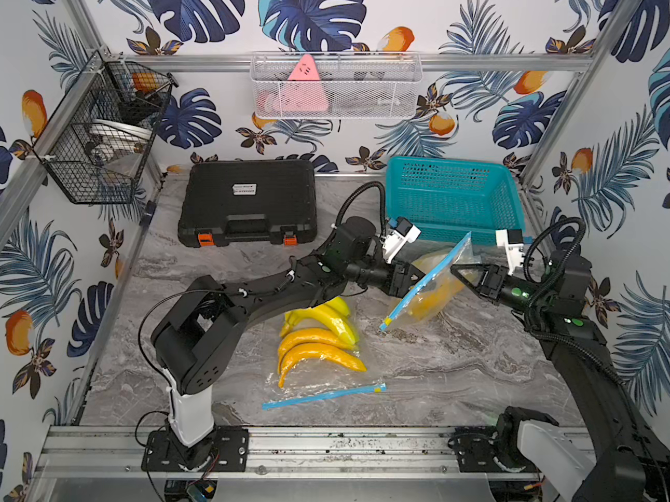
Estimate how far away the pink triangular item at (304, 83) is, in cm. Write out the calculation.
Real size ≈ 12.8 cm
Endpoints: (304, 55), (304, 111)
Size in pixels = 111 − 55 = 56 px
Focal length ≈ 390 px
Depth = focal length × real size ÷ size in pixels = 390 × 12.8 ÷ 56 = 89.1 cm
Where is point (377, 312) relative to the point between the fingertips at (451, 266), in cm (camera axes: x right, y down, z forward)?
-12.3, 13.5, 17.8
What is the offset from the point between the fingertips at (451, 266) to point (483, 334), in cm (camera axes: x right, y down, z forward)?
12.3, 17.8, 14.3
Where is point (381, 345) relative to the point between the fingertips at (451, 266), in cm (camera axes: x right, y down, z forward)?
-12.1, 19.9, 12.5
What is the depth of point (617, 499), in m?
0.397
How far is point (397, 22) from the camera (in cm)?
88.5
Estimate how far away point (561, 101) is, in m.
1.054
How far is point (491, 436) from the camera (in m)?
0.770
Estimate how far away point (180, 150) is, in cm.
121.1
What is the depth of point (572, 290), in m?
0.615
